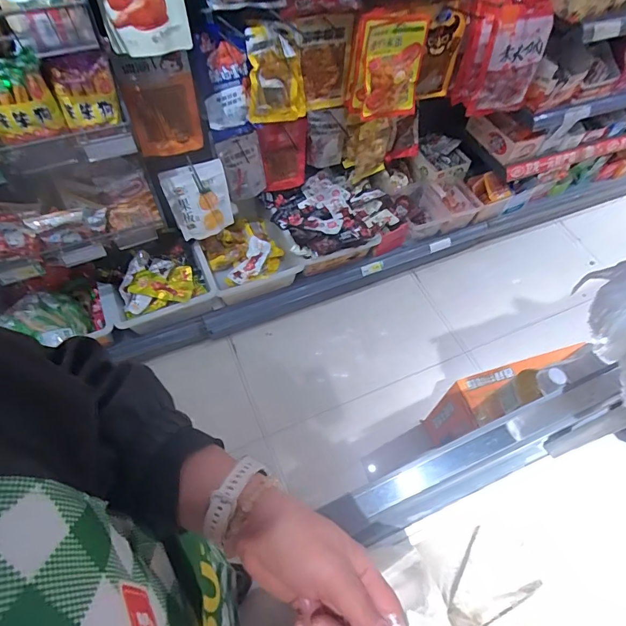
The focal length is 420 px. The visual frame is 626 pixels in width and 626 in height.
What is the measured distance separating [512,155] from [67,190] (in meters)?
1.374

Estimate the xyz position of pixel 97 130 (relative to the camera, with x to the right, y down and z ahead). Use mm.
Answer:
(-431, -365, 836)

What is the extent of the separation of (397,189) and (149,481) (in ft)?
4.754

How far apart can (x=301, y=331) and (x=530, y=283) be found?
42.32 inches

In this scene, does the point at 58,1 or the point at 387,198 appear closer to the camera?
the point at 58,1

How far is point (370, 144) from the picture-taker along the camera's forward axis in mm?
1352

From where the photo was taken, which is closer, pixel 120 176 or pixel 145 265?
pixel 120 176

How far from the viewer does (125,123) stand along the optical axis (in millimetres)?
853

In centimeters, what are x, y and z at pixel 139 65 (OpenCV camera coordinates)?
(-40.0, -57.3, 96.5)

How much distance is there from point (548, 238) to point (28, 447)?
2020 mm

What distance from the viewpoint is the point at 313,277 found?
1.457m

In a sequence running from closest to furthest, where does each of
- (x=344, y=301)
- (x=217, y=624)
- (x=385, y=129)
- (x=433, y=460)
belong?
(x=217, y=624), (x=433, y=460), (x=385, y=129), (x=344, y=301)

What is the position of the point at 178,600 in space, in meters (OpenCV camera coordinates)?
(-0.122, 0.261, 0.379)

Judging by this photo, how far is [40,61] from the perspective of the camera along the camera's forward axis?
78.2 centimetres

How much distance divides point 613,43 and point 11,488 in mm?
1709

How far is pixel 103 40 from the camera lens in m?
0.878

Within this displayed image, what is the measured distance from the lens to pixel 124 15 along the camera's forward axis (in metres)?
0.815

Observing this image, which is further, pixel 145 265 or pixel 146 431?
pixel 145 265

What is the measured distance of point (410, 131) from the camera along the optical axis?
1.422 m

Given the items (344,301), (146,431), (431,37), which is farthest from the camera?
(344,301)

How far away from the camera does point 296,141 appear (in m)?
1.444

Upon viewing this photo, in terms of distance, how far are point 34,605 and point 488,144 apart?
1644mm

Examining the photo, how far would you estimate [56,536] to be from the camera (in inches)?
7.92
